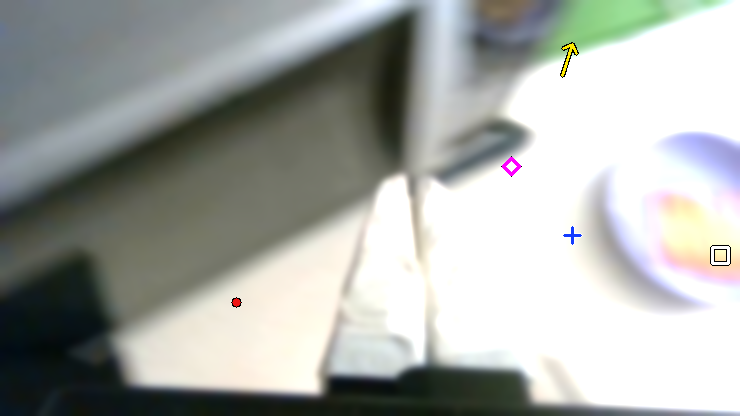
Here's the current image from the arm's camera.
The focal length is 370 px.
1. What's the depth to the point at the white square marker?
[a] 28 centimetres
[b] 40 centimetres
[b] 40 centimetres
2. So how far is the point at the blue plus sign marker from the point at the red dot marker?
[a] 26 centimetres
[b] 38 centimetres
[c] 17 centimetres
[b] 38 centimetres
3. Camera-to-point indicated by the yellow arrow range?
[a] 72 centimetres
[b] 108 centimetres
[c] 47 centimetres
[c] 47 centimetres
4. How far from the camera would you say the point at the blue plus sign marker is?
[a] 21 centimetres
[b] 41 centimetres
[b] 41 centimetres
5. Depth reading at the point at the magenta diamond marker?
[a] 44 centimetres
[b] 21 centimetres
[a] 44 centimetres
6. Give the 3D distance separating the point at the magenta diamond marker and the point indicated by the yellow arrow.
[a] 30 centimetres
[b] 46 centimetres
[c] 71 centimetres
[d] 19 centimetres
[d] 19 centimetres
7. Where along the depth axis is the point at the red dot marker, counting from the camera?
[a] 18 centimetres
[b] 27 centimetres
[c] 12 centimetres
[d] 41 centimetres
[d] 41 centimetres
